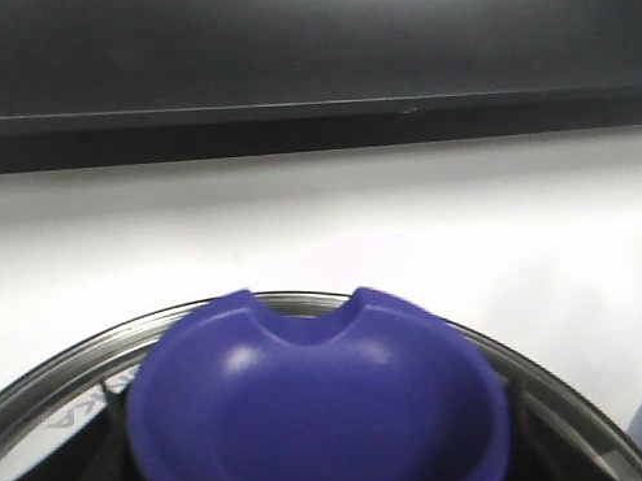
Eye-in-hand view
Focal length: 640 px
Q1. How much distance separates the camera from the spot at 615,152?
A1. 41.1 centimetres

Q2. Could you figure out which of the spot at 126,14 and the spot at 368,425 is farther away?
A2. the spot at 126,14

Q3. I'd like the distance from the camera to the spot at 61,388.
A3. 16.4 centimetres

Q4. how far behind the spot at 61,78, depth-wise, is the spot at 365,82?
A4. 3.8 centimetres

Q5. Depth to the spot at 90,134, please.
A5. 23.3 centimetres

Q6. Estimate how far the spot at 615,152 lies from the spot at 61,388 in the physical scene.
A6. 36.7 centimetres

